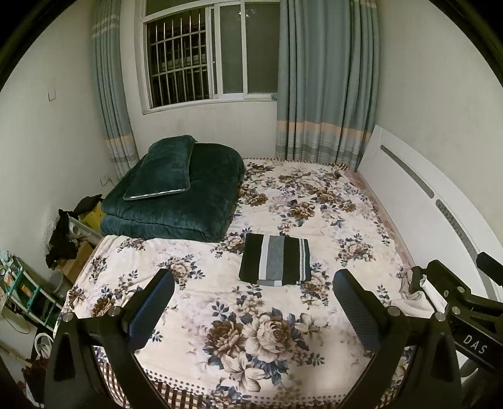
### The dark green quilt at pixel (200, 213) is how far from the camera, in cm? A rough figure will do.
86 cm

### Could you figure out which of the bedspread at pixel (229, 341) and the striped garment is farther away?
the striped garment

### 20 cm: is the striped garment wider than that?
yes

